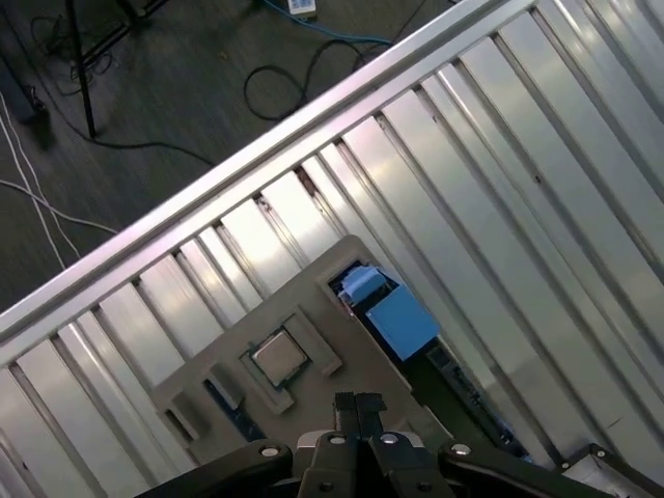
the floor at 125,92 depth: 1.176 meters
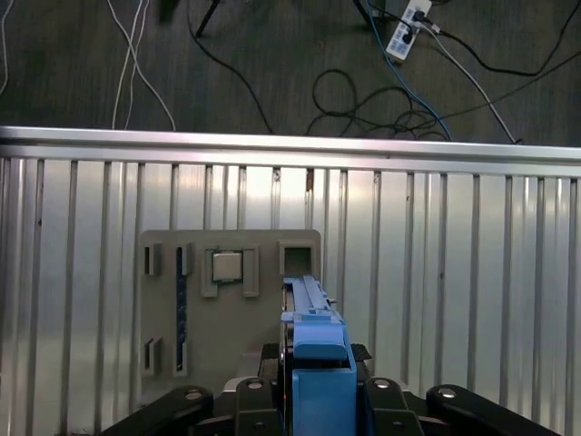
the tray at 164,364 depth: 0.409 meters
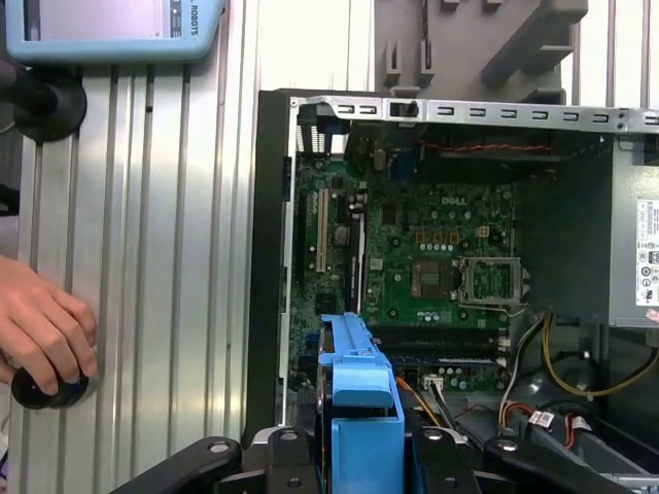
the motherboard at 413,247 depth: 0.434 meters
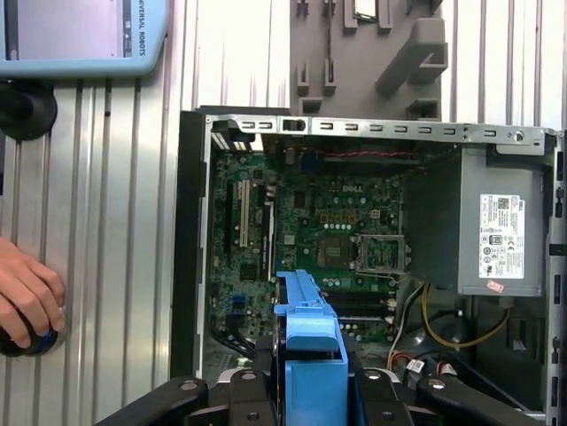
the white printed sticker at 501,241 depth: 0.324 meters
